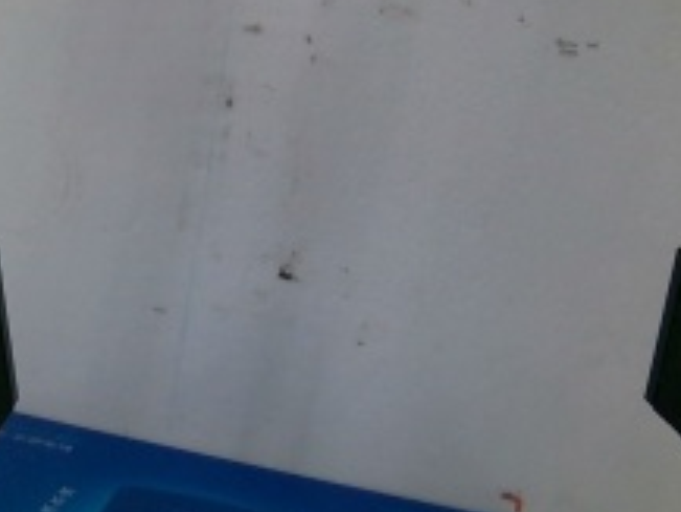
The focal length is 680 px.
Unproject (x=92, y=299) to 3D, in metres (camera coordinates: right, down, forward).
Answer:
(-0.110, 0.019, 0.292)

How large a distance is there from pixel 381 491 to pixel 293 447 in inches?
1.67

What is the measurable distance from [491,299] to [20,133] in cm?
21.4

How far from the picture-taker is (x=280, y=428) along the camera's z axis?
0.296 metres

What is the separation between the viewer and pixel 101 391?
29.6 centimetres

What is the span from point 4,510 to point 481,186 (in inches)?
8.46

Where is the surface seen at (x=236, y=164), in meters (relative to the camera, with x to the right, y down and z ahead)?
(-0.044, -0.038, 0.286)

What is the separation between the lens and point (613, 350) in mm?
291

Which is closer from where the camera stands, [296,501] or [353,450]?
[296,501]

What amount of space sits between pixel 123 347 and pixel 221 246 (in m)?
0.063

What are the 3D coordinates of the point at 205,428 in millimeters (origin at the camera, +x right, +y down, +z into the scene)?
(-60, 76, 297)

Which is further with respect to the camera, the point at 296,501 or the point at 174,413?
the point at 174,413

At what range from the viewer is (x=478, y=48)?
0.919ft

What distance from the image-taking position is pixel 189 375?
11.60 inches

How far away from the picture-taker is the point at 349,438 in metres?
0.296

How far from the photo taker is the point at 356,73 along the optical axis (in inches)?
11.09

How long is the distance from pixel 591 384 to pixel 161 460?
18.2cm

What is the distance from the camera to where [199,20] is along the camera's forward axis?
0.920 ft

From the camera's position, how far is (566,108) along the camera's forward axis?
0.282 metres

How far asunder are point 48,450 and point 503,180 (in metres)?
0.216
